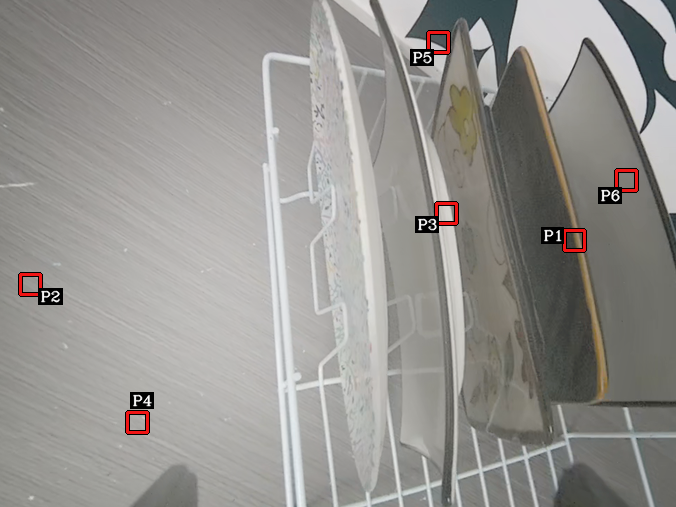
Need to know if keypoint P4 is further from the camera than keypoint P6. Yes.
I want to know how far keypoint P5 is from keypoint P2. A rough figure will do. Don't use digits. Forty-five centimetres.
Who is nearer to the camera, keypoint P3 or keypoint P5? Keypoint P3.
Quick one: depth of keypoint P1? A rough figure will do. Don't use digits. Twenty-four centimetres.
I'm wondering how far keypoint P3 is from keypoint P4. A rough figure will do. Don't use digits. Twenty-six centimetres.
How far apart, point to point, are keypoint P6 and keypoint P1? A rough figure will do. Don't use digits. Seven centimetres.
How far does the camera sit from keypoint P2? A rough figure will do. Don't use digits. Thirty-four centimetres.
